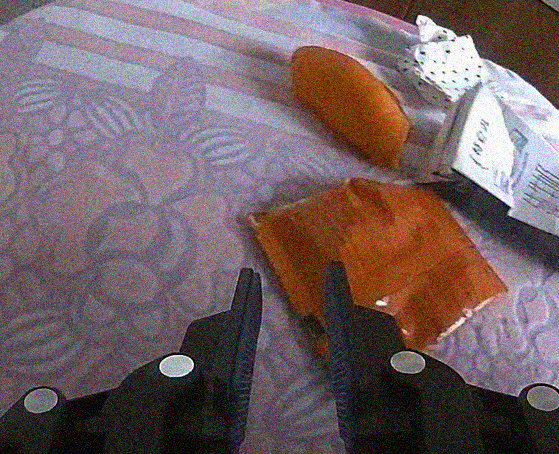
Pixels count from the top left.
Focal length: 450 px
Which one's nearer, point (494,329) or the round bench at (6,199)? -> round bench at (6,199)
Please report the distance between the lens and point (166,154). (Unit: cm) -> 19.3
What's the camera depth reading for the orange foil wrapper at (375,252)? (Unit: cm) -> 18.0
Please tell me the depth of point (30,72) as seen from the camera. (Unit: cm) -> 19.5
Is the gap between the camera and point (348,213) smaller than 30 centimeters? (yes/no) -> Yes.
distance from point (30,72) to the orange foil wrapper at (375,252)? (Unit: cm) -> 19.2
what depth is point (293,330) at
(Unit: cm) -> 16.5
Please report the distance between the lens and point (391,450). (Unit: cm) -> 7.1
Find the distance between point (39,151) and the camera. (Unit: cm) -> 17.4
